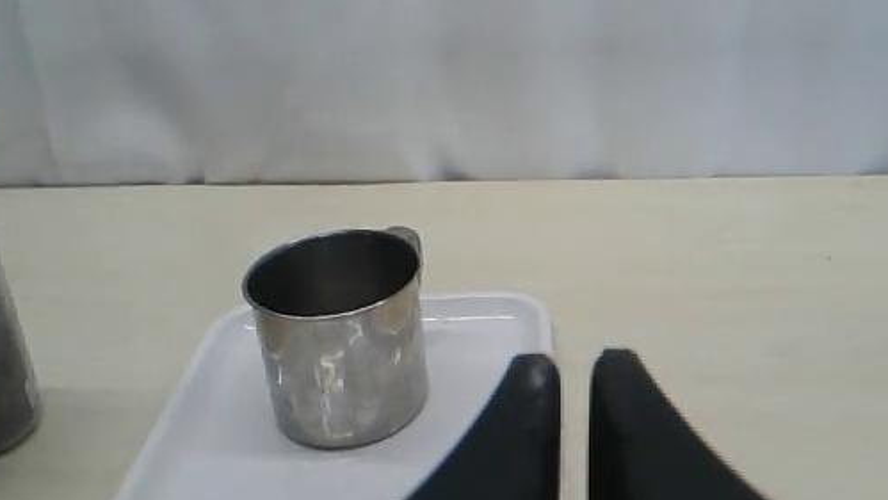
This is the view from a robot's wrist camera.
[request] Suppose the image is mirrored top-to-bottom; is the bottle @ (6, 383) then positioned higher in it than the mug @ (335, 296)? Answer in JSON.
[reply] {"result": "yes"}
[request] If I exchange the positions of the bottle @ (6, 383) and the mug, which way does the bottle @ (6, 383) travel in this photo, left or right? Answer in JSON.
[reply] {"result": "right"}
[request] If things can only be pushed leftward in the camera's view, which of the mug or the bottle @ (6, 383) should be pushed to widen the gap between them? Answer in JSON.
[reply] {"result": "the bottle"}
